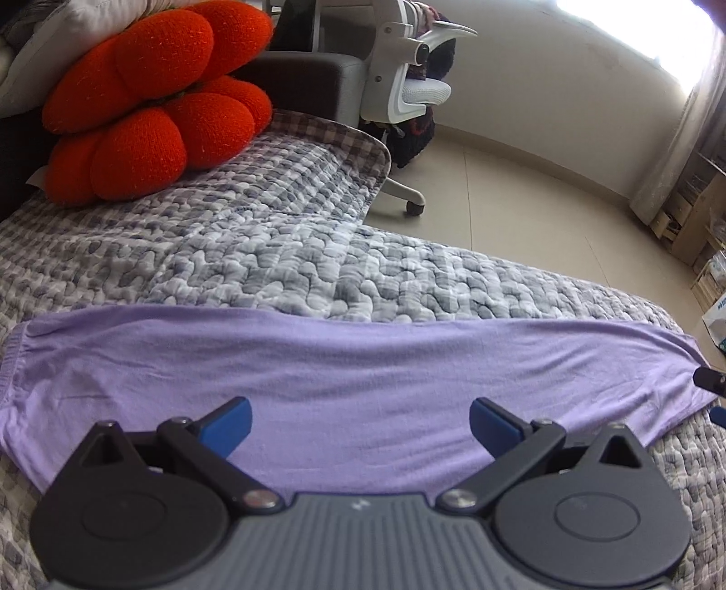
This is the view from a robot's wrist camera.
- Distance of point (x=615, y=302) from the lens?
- 11.5in
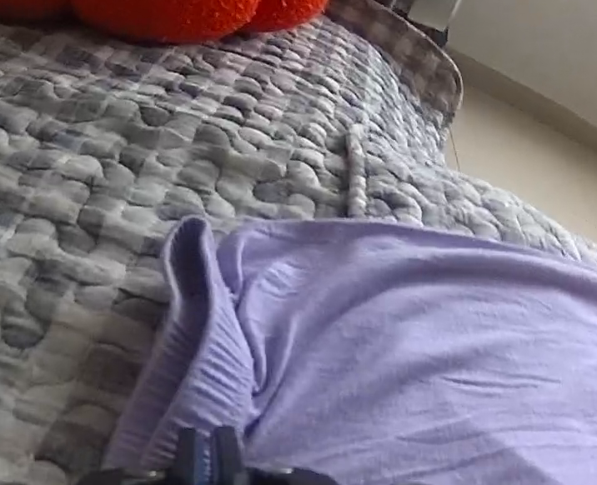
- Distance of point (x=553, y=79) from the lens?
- 82.8in
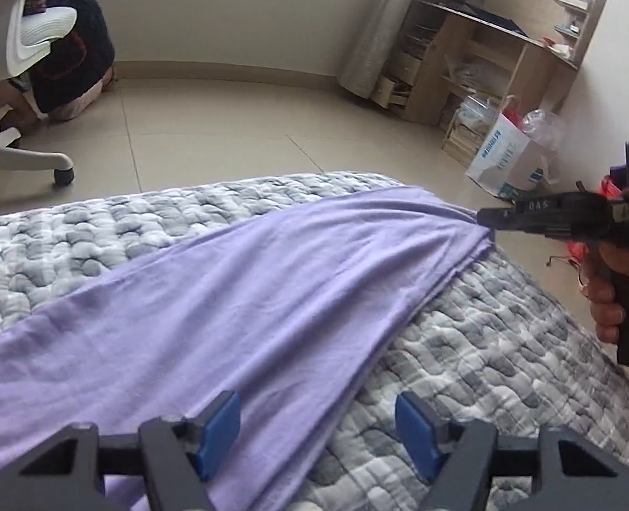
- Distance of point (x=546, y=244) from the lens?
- 57.7in
